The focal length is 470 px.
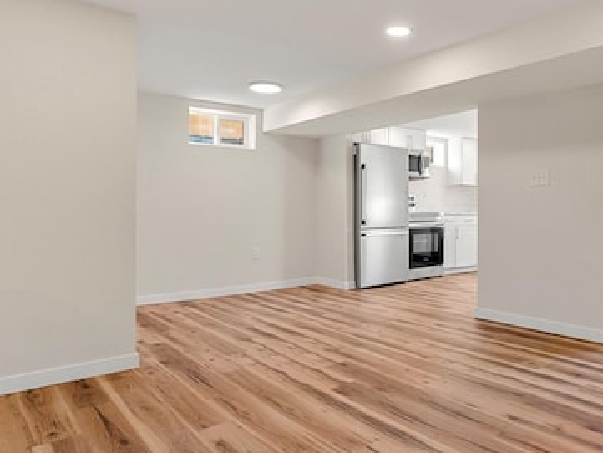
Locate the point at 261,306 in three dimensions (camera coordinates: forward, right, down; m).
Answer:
(5.12, -0.37, 0.83)

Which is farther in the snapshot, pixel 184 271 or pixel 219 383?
pixel 184 271

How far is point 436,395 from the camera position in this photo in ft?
8.09

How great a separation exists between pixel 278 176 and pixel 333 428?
4361 mm

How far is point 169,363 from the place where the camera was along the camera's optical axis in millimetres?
3314

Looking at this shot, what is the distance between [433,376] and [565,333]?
144cm

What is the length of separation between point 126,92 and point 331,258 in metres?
3.70

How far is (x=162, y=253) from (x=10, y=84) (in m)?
2.82

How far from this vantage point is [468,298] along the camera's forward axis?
5127 millimetres

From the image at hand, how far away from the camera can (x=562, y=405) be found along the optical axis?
2216 mm

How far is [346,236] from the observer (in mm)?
6063

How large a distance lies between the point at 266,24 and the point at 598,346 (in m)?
3.25

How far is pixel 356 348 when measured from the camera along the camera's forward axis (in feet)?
11.2

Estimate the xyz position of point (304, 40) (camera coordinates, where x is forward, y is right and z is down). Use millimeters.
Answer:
(3505, 43, -1373)

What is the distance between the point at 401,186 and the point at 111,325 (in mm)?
4160

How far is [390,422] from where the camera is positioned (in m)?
2.20

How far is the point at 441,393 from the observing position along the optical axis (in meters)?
2.48

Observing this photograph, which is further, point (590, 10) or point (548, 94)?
point (548, 94)

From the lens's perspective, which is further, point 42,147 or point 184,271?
point 184,271

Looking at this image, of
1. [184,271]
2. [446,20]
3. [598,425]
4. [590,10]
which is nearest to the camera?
[598,425]

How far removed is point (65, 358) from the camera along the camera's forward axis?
3.08 m

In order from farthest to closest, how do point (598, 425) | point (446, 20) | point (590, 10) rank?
point (446, 20) → point (590, 10) → point (598, 425)

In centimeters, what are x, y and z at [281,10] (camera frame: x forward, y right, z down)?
(302, -11, -137)
